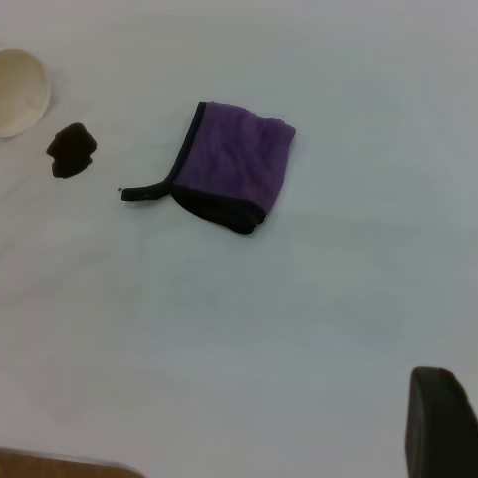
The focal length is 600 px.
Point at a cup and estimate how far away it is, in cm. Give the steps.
Position in the image: (4, 82)
Endpoints: (4, 47), (4, 136)
Size in pixels = 136 - 47 = 89 px
Actual size ≈ 8.8 cm
Distance = focal length * actual size / size in pixels = 600 * 8.8 / 89 = 59.3 cm
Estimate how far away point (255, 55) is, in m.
0.676
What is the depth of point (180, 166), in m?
0.589
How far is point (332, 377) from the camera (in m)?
0.495
